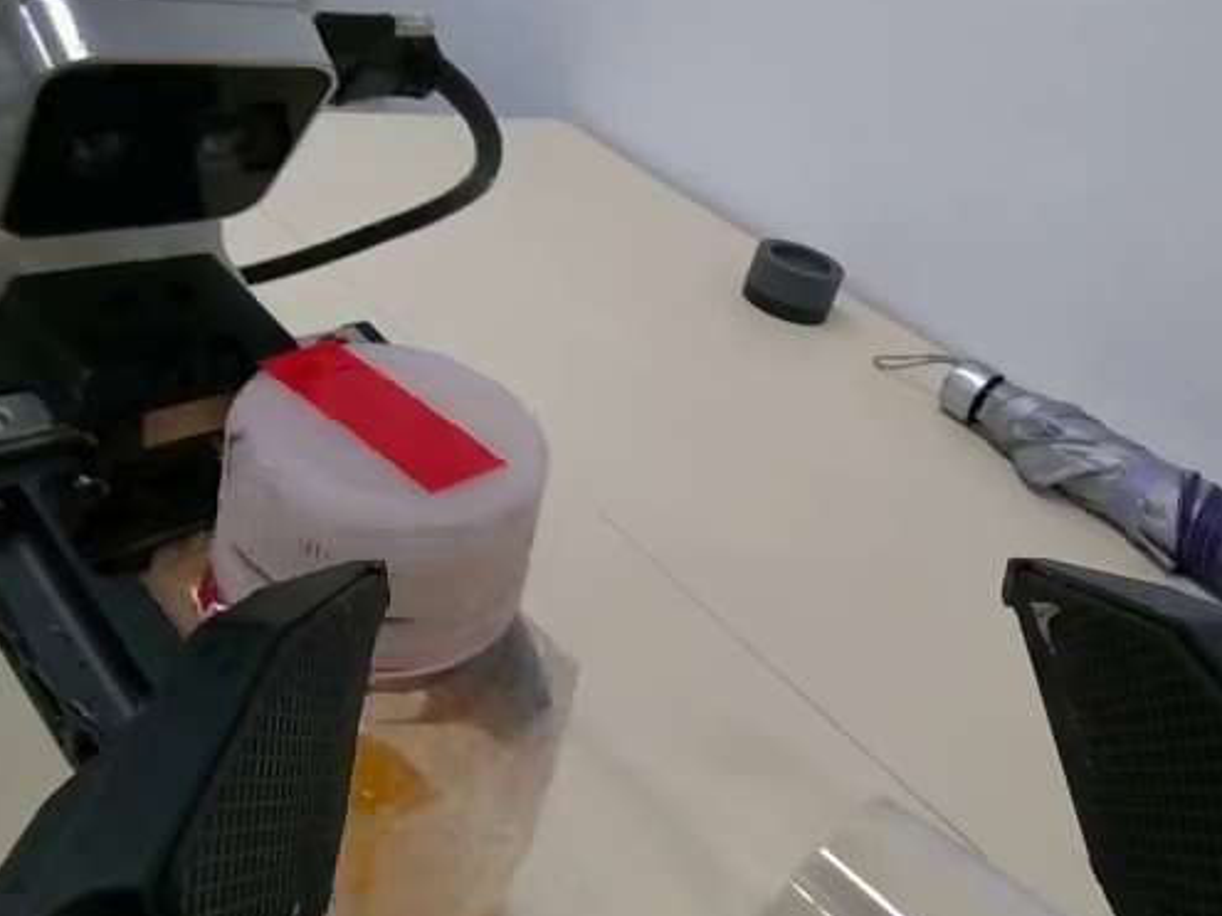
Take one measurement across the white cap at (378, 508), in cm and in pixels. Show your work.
Real span: about 3.8 cm
Endpoints: (223, 486), (534, 530)
Span in the image = sqrt((534 - 223)^2 + (530 - 486)^2) = 314 px
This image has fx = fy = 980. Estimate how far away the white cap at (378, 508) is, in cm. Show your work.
Depth = focal length * real span / span in the image = 980 * 3.8 / 314 = 11.9 cm
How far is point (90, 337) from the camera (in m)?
0.143
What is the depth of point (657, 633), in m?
0.365
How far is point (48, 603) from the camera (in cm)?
13.0
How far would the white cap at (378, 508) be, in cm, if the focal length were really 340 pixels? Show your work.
Depth = focal length * real span / span in the image = 340 * 3.8 / 314 = 4.1 cm
